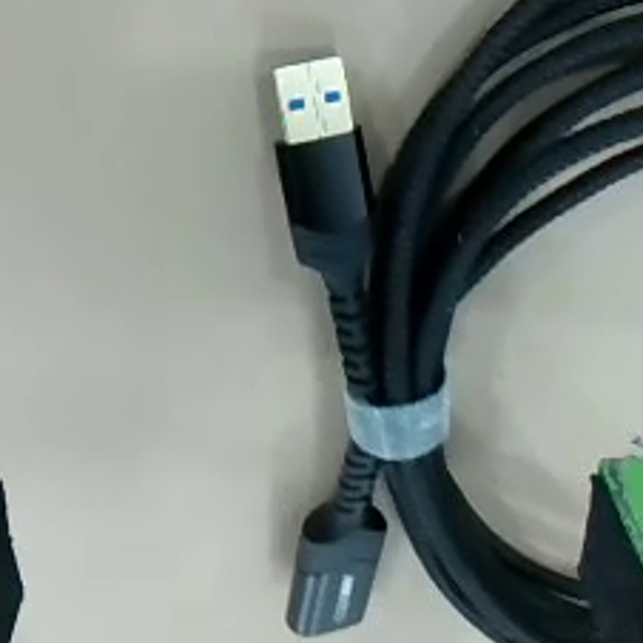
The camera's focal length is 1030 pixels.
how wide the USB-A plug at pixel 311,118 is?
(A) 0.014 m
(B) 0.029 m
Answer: A
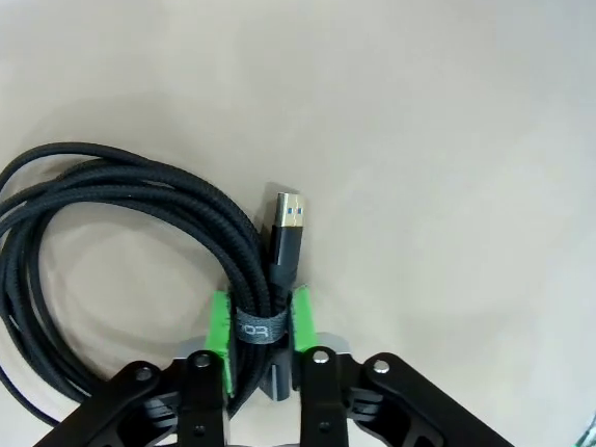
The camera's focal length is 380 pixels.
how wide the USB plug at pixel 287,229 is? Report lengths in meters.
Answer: 0.011 m
